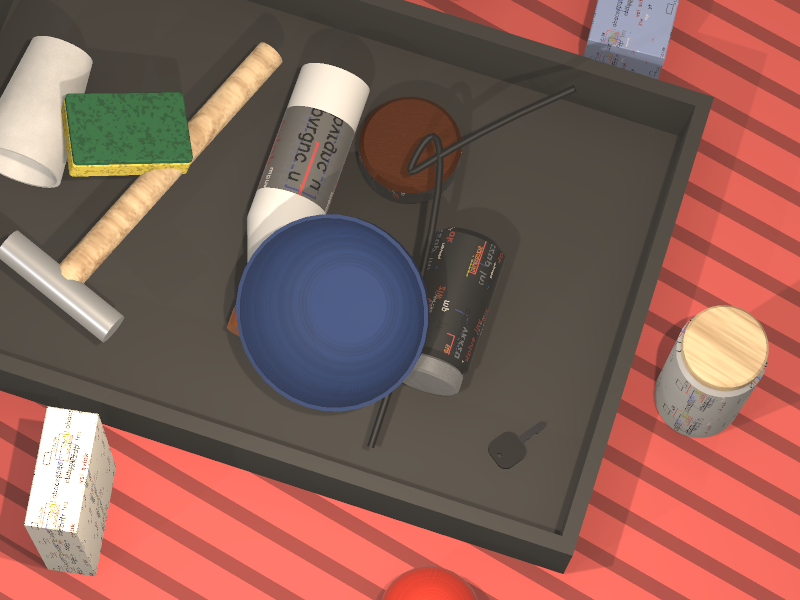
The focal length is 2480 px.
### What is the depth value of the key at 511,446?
The key at 511,446 sits about 6.6 ft away.

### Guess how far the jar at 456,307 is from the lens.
It's 6.5 ft away.

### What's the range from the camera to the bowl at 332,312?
6.5 ft.

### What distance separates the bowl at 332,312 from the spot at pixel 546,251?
I get 0.6 ft.

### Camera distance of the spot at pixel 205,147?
Its depth is about 6.7 ft.

